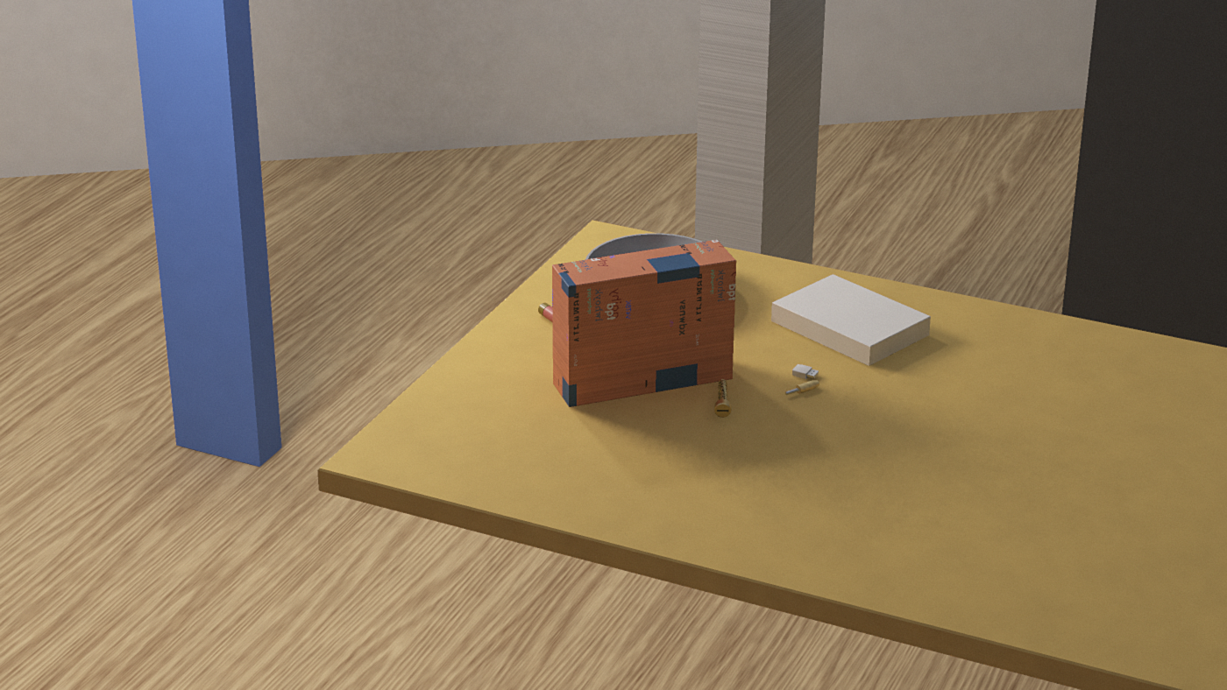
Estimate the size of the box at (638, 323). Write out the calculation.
True size ≈ 21.0 cm
Edges: (553, 337), (733, 309)
Apparent size = √((733 - 553)² + (337 - 309)²) = 182 px
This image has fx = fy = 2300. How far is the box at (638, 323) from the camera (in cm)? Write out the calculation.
Depth = focal length · true size / apparent size = 2300 · 21.0 / 182 = 265.4 cm
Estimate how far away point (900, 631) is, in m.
2.262
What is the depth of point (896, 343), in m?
2.730
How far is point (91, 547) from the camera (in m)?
3.975
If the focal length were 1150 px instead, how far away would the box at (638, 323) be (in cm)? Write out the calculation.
Depth = focal length · true size / apparent size = 1150 · 21.0 / 182 = 132.7 cm
